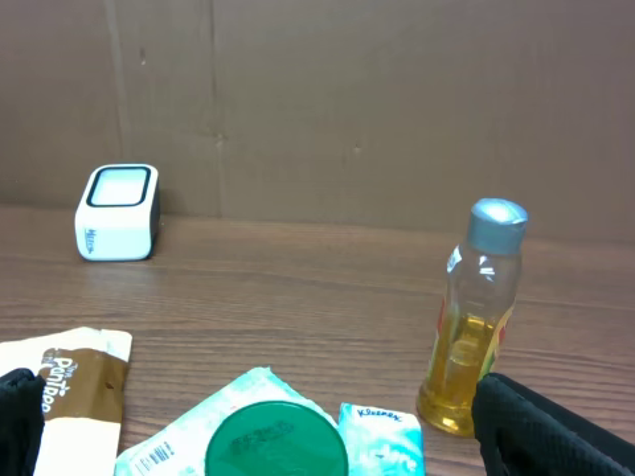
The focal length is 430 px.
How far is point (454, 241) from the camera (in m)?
0.583
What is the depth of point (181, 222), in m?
0.638
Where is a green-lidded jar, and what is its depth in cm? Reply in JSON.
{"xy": [274, 440], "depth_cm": 19.0}
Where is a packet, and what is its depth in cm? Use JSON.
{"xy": [380, 431], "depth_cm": 27.0}
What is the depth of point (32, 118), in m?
0.643
